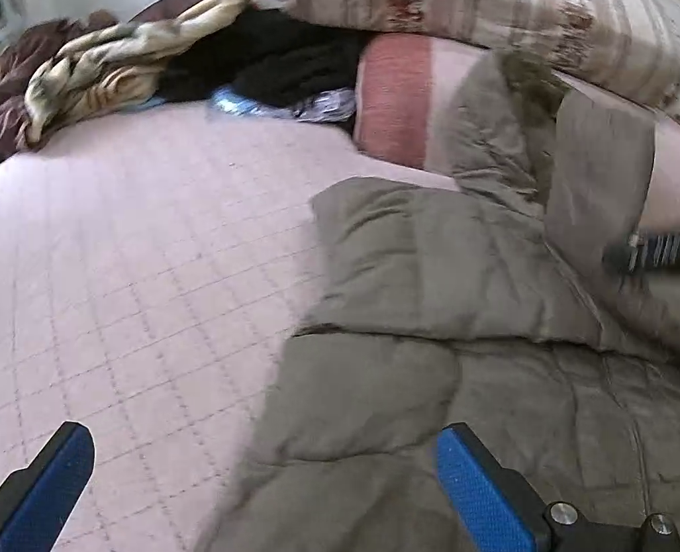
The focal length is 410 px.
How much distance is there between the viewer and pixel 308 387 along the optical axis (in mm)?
203

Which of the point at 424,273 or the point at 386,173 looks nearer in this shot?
the point at 424,273

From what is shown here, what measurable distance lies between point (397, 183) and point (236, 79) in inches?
15.59

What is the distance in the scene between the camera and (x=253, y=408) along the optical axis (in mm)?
226

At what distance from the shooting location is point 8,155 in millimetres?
480

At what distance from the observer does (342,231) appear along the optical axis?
0.303 m

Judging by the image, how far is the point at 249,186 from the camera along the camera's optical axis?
0.444m

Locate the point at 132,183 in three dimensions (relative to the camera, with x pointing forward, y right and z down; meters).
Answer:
(0.424, -0.238, -0.113)

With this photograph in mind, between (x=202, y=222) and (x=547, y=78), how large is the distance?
46.8 centimetres

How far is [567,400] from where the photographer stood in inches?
9.09

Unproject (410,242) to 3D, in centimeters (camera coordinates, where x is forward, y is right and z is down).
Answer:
(29.3, 5.2, -2.4)

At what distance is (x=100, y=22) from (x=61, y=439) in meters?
0.962

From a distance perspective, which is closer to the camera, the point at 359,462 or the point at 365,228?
the point at 359,462

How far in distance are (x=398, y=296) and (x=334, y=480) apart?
0.124 meters

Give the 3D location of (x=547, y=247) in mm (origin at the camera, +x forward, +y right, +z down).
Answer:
(319, 180, -27)

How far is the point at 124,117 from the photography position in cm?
57.1

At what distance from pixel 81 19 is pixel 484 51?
0.913m

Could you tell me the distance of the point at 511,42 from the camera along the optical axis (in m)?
0.552

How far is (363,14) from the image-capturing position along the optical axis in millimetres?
576

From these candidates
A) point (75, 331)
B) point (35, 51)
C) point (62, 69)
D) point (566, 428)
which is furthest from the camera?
point (35, 51)

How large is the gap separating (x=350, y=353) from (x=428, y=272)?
83 mm

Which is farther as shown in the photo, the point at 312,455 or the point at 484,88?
the point at 484,88

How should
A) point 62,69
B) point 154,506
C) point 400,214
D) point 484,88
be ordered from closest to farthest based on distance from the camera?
point 154,506, point 400,214, point 484,88, point 62,69
